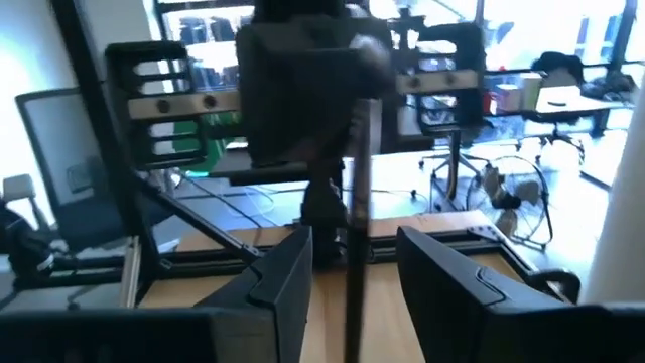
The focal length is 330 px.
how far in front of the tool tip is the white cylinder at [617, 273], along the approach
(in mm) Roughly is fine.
About 70 millimetres

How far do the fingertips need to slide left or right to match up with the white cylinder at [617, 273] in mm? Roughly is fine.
165 millimetres right

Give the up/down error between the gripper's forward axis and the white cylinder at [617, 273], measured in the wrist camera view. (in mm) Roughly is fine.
65 millimetres down

